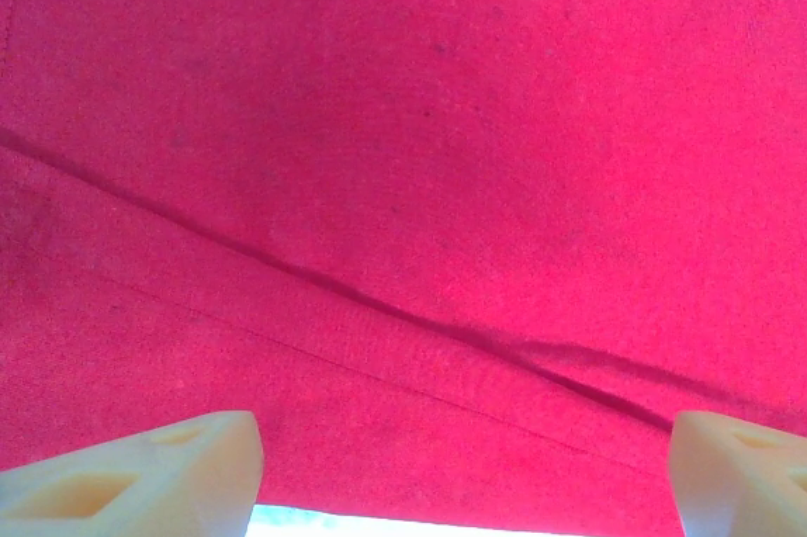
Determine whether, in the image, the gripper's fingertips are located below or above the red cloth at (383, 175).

In the image, the gripper's fingertips are below the red cloth at (383, 175).

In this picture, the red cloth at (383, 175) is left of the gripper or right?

Pretty sure it's left.

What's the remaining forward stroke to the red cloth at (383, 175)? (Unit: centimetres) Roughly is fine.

Still 10 centimetres.

